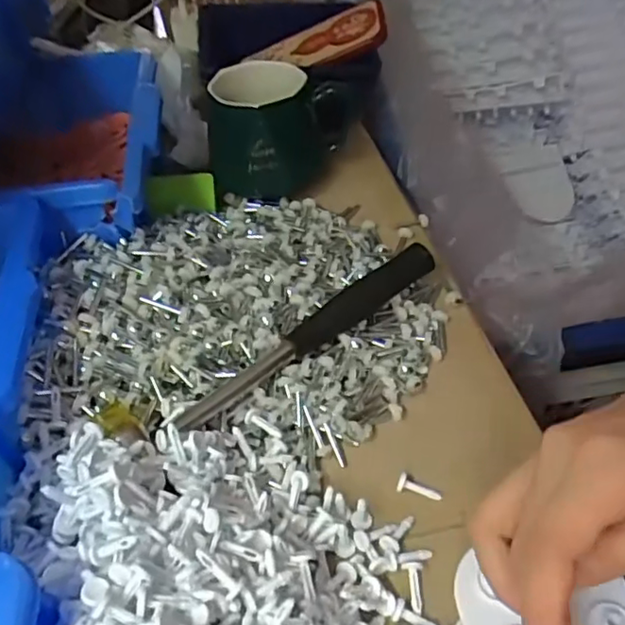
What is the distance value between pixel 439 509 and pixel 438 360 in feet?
0.34

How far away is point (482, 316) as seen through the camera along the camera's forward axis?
523mm

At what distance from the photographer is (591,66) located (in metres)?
0.92

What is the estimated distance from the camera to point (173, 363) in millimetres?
342

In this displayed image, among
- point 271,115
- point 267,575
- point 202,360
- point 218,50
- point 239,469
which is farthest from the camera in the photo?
point 218,50

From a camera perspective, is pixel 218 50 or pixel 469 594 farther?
pixel 218 50

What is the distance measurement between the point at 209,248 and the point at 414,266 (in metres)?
0.14

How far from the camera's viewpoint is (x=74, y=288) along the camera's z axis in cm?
36.7

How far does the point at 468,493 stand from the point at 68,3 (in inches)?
27.87

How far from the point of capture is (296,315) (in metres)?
0.39

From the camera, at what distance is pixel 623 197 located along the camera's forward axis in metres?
0.85

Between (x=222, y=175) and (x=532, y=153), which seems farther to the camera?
(x=532, y=153)

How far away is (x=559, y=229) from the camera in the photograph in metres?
0.91

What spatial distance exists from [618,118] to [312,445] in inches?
32.59

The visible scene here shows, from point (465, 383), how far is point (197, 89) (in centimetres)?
37.9

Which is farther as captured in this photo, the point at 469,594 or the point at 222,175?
the point at 222,175

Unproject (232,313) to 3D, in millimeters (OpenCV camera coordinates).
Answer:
(-52, 1, 375)

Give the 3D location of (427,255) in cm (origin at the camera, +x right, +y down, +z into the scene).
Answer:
(7.9, -4.0, 41.3)

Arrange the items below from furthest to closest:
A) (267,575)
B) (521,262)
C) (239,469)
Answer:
1. (521,262)
2. (239,469)
3. (267,575)

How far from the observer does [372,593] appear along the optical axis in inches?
10.91

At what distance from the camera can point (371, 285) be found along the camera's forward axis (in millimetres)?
393

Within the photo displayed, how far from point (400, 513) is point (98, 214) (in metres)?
0.27

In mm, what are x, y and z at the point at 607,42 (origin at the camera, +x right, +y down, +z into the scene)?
(464, -425, 951)
